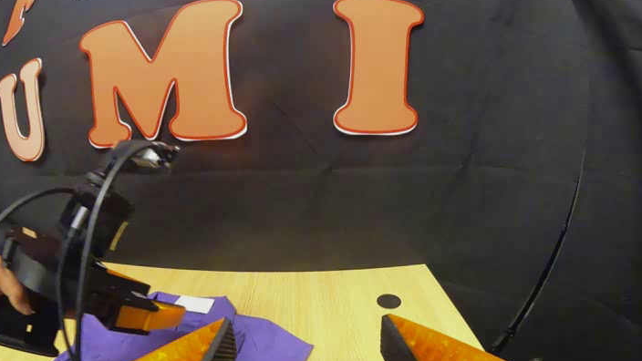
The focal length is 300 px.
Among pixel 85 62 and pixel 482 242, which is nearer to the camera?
pixel 85 62

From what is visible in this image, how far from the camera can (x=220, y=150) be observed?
20.46 inches

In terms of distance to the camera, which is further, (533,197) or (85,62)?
(533,197)

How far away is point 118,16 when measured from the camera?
0.373 meters

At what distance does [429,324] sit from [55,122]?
0.933 meters

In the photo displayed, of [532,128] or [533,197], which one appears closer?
[532,128]

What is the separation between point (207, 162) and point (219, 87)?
16.3cm

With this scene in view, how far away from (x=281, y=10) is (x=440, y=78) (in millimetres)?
316

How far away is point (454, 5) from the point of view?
427 mm

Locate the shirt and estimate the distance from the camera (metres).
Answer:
(260, 360), 0.385 metres

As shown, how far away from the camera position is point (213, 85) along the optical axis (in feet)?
1.510

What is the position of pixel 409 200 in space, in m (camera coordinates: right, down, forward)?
(0.190, 0.046, 0.610)

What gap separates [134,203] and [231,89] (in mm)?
357

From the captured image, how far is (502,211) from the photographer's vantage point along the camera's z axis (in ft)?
2.011

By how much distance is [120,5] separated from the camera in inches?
14.39

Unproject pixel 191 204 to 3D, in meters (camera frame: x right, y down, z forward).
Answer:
(-0.270, 0.055, 0.568)

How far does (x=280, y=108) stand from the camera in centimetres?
49.6

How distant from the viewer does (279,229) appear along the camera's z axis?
0.618m
